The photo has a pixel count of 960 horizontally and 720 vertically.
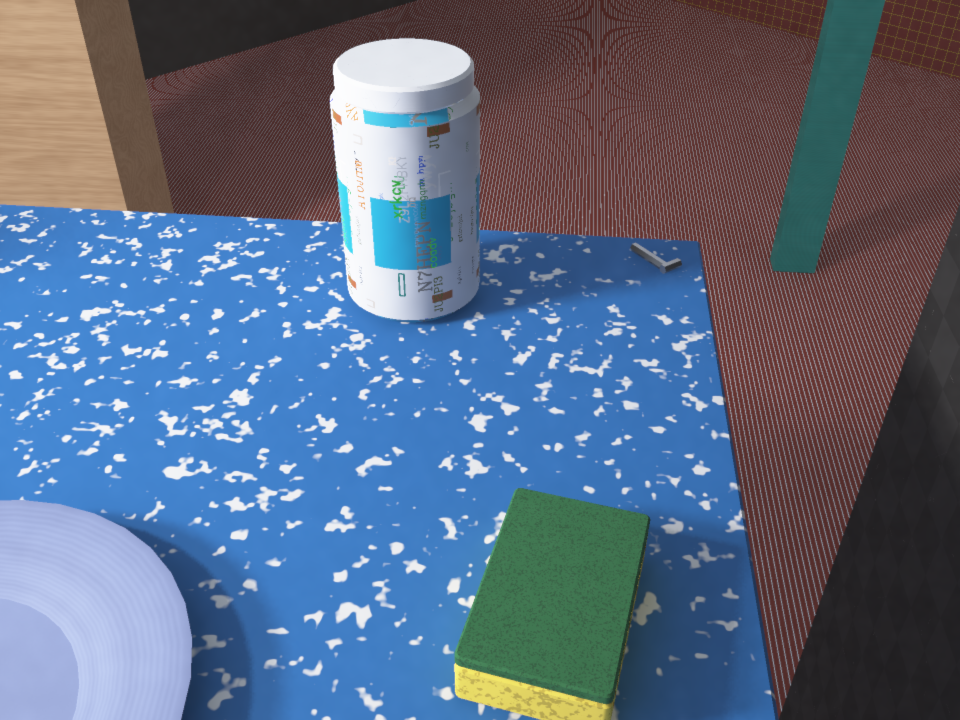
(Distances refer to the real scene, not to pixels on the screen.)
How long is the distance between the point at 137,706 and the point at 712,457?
294 millimetres

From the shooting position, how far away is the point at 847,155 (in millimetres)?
2675

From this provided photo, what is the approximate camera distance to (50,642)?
396 millimetres

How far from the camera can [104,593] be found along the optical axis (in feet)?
1.338

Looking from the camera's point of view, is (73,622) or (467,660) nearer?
(467,660)

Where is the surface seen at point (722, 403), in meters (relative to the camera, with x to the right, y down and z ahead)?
(0.134, 0.024, 0.527)

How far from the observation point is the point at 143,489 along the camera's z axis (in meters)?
0.472

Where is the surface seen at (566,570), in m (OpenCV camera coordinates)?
(0.036, 0.088, 0.397)

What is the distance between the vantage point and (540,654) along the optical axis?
0.365 m

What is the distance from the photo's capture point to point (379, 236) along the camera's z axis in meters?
0.546

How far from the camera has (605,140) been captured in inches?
108.12

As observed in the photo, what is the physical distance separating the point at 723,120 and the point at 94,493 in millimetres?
2682

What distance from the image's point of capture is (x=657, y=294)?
0.612 m

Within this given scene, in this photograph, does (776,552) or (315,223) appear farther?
(776,552)

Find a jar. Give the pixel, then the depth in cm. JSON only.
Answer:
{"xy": [408, 176], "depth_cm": 52.0}

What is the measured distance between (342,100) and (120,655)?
0.991 ft

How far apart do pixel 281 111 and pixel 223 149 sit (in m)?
0.293

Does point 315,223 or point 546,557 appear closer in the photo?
point 546,557
